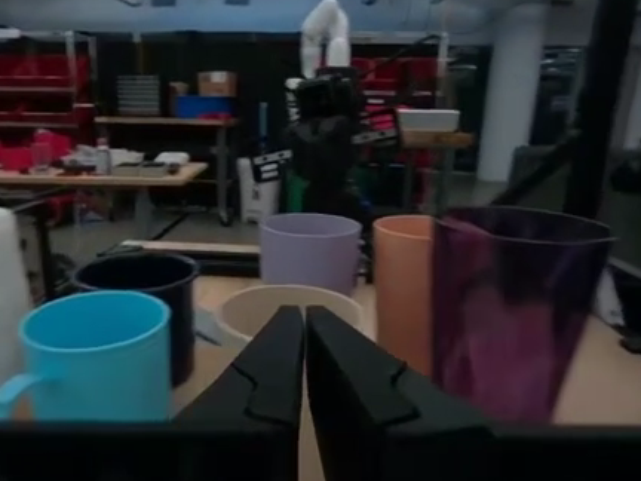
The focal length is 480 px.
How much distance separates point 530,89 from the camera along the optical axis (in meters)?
5.459

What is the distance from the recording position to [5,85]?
4969 millimetres

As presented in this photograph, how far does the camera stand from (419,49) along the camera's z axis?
5.072 metres

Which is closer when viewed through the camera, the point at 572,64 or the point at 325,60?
the point at 325,60

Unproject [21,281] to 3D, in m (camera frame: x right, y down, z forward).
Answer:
(-0.228, 0.031, 0.341)

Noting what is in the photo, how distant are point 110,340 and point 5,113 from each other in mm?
5984

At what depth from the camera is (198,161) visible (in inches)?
206.10

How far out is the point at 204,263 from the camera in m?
0.793

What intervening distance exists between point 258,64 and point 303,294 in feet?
17.495

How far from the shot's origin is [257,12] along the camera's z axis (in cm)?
512.5

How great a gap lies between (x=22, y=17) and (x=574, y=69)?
598.4 cm

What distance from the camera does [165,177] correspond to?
235.1 centimetres

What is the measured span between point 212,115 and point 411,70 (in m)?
2.051

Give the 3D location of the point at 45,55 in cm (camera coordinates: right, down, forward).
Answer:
(-304.4, -205.0, 501.1)

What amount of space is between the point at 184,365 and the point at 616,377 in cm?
44.6

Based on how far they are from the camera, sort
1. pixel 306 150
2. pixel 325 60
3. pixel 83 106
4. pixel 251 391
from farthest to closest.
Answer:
pixel 83 106 > pixel 325 60 > pixel 306 150 > pixel 251 391

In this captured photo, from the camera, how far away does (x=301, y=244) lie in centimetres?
35.0

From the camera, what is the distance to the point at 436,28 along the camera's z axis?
17.524 ft

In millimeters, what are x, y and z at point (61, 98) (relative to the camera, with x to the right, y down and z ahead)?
(-2886, -1584, 5070)

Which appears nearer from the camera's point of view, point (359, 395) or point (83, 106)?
point (359, 395)

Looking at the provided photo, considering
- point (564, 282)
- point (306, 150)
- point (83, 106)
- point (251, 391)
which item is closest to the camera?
point (251, 391)

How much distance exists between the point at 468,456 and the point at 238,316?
25.2 cm

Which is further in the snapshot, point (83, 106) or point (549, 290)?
point (83, 106)
